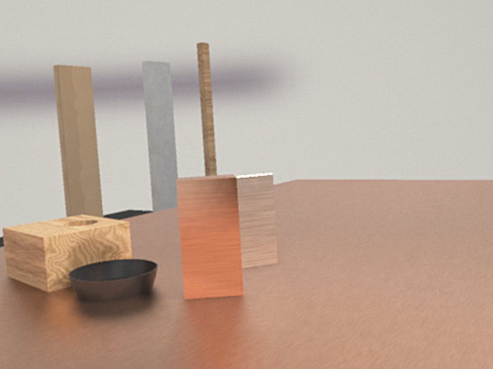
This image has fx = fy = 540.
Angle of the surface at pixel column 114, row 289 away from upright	17 degrees
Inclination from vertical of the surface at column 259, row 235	0 degrees
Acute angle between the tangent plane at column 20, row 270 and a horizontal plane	90 degrees
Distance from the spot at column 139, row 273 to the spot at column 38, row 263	13.9 cm
